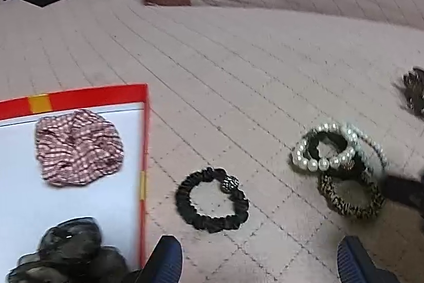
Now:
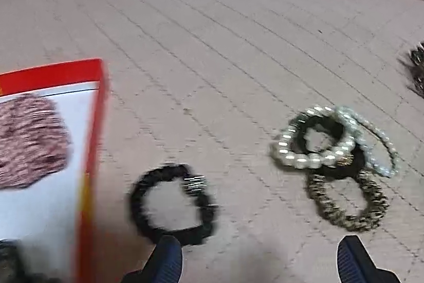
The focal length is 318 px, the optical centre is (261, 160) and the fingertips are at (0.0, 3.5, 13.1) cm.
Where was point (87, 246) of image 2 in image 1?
[144, 229]
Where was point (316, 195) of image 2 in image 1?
[326, 192]
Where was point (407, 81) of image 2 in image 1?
[400, 101]
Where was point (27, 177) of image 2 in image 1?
[88, 176]
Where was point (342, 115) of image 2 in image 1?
[345, 130]
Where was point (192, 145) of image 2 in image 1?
[224, 154]
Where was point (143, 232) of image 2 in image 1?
[187, 221]
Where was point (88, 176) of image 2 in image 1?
[142, 176]
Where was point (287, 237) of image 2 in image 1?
[303, 224]
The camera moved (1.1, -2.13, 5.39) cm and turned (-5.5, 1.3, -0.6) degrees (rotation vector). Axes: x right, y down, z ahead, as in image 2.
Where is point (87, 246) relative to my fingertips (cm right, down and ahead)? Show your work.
Same point in image 1: (144, 229)
Lens distortion: too large to triangulate
Depth by eye ≈ 15.5 cm
Right of the camera ≈ -9.8 cm
Down from the camera ≈ 4.8 cm
From the fingertips = (right, down, depth) - fingertips = (-9.8, 4.8, 15.5) - (0.0, 3.5, 13.1) = (-9.8, 1.3, 2.4) cm
Between the fingers? no
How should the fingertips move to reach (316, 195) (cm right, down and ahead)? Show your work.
Same point in image 1: (326, 192)
Lens distortion: small
Without the rotation = (326, 192) rotated by (5.5, -1.3, 0.6) degrees = (318, 162)
Disparity in y = 162 - 195 = -33 px
Pixels from centre = 162 - 160 = 2 px
Depth = (focal length × move down - pixels from centre × move ahead) / disparity = (318 × (-2.13) - 2 × 5.39) / (-33) = (-677.34 - 10.78) / (-33) = -688.12 / (-33) = 20.9 cm
Right of the camera = (x - centre x) × depth / focal length = (316 - 261) × 20.9 / 318 = 3.6 cm
Down from the camera = (y - centre y) × depth / focal length = (195 - 160) × 20.9 / 318 = 2.3 cm
From the fingertips = (right, down, depth) - fingertips = (3.6, 2.3, 20.9) - (0.0, 3.5, 13.1) = (3.6, -1.2, 7.8) cm
Between the fingers? no
